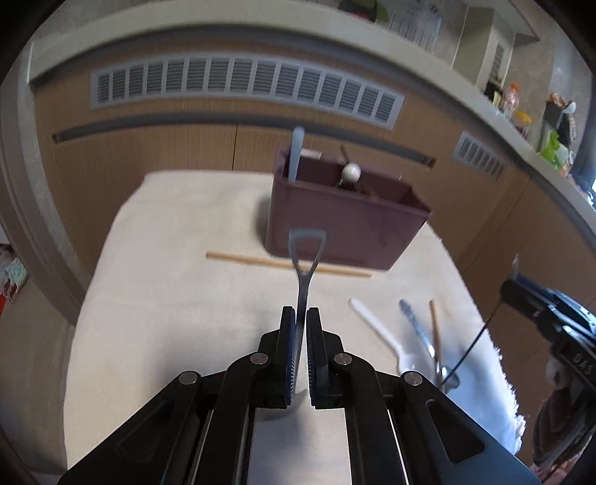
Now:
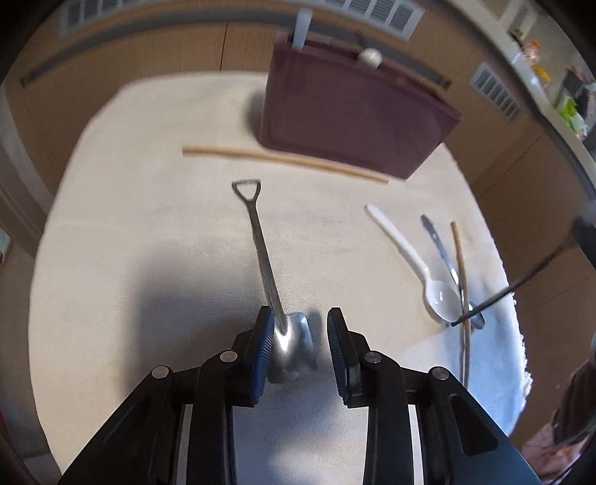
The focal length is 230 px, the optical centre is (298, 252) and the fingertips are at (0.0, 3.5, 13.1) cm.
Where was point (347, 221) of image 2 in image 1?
[333, 316]
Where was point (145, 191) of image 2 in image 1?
[178, 285]
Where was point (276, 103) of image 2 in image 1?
[277, 223]
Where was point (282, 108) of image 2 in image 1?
[283, 227]
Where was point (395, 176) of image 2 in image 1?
[377, 268]
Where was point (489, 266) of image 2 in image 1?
[467, 333]
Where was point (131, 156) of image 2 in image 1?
[164, 252]
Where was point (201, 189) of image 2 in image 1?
[222, 290]
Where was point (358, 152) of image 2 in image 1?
[344, 255]
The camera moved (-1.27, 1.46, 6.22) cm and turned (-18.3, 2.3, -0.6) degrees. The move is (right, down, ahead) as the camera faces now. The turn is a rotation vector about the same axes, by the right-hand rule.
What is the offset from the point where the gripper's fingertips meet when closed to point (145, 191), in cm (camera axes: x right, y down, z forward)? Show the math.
Match in image 1: (178, 285)
Lens distortion: too large to triangulate
Estimated depth ≈ 15.0 cm
Right of the camera ≈ -12.3 cm
Down from the camera ≈ -4.9 cm
From the fingertips = (right, down, depth) - fingertips = (-12.3, -4.9, 15.0) - (0.0, 3.5, 13.1) = (-12.3, -8.4, 1.9) cm
Would the fingertips close on that exact spot? no
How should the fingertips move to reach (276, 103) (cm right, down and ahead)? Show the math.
Match in image 1: (277, 223)
Lens distortion: too large to triangulate
Estimated depth ≈ 15.4 cm
Right of the camera ≈ -1.8 cm
Down from the camera ≈ -11.8 cm
From the fingertips = (right, down, depth) - fingertips = (-1.8, -11.8, 15.4) - (0.0, 3.5, 13.1) = (-1.8, -15.3, 2.3) cm
Would the fingertips close on that exact spot? no
